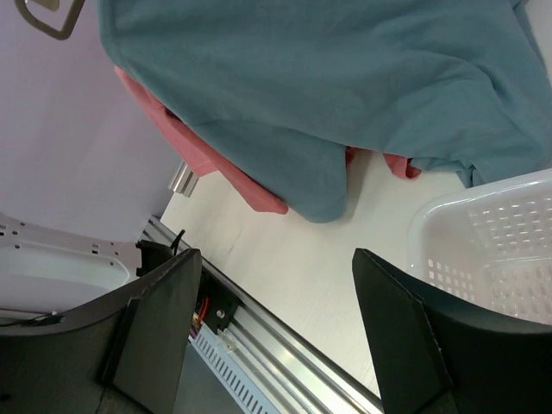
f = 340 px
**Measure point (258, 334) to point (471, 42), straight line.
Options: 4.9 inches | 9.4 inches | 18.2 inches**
18.2 inches

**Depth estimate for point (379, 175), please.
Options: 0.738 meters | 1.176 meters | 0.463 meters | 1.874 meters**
0.463 meters

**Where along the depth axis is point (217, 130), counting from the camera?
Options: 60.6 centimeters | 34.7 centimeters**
34.7 centimeters

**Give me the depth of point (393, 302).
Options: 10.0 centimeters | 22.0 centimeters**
10.0 centimeters

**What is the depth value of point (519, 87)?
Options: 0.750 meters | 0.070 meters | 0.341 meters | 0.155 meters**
0.341 meters

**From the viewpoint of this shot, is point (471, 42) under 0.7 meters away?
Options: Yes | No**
Yes

